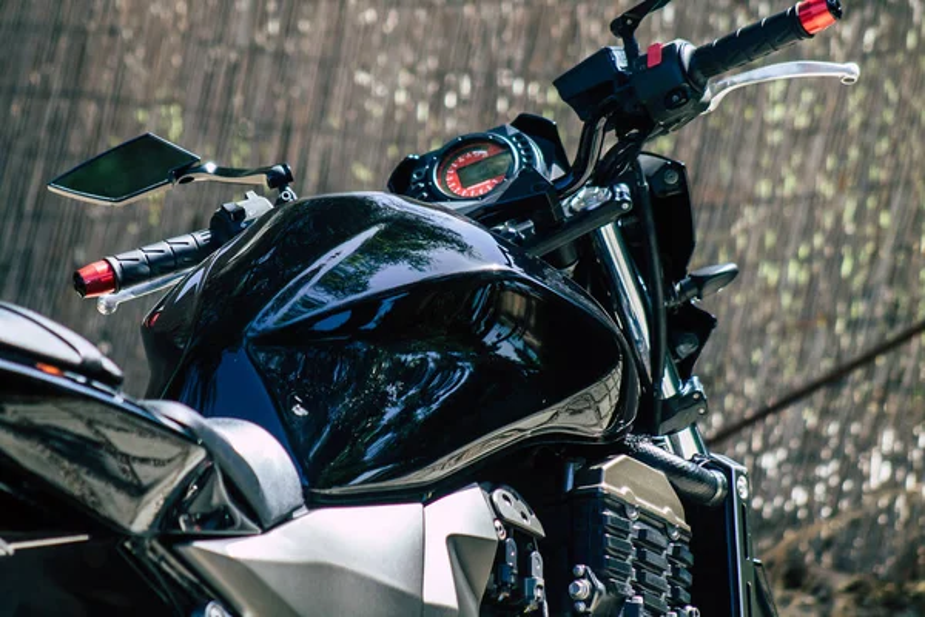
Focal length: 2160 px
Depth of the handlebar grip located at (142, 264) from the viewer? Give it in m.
around 2.211 meters
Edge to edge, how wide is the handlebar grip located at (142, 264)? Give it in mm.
around 34 millimeters
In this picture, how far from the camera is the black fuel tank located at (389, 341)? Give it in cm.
around 190.8 centimeters
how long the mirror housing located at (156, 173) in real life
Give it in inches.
around 9.8 inches
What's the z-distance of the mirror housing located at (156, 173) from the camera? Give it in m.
around 2.204 meters
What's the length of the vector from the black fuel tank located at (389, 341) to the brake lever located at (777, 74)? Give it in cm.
around 53.1 centimeters
